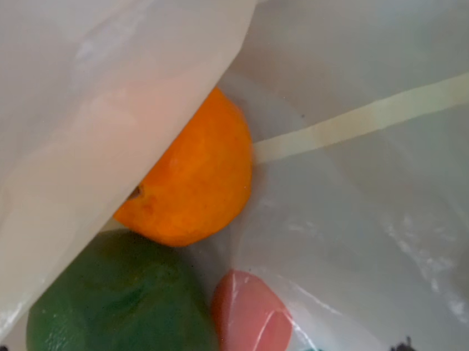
Prompt: For the glossy green fruit @ <124, 349> to reach the location of the orange @ <191, 170>, what distances along the camera's left/right, up/down and forward/back are needed?
A. right: 2.5 cm, down: 6.2 cm, back: 0.7 cm
B. left: 2.5 cm, up: 6.2 cm, back: 0.7 cm
C. left: 2.5 cm, down: 6.2 cm, back: 0.7 cm
D. right: 2.5 cm, up: 6.2 cm, back: 0.7 cm
Response: D

Prompt: Quick check: is the orange @ <191, 170> narrow enough for fingers that open to 7 cm?
A. No
B. Yes
Response: B

